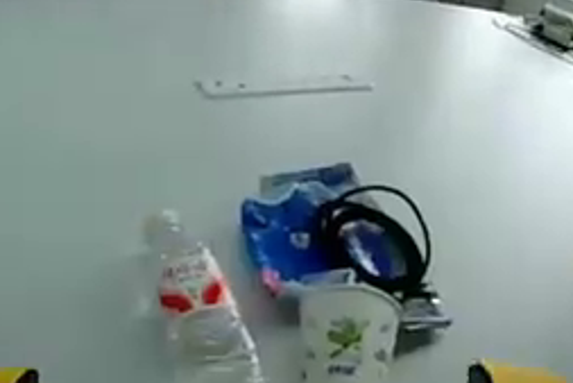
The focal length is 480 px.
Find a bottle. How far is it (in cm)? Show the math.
Location: (211, 347)
Edges: (167, 328), (237, 308)
Span in pixels = √((237 - 167)² + (328 - 308)²) = 73 px
Physical span ≈ 4.7 cm
Depth = focal length · physical span / span in pixels = 480 · 4.7 / 73 = 30.9 cm
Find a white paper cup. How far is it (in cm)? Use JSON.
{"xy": [347, 320], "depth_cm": 29.5}
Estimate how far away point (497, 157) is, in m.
0.64
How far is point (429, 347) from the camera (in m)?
0.35
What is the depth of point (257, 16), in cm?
98.3
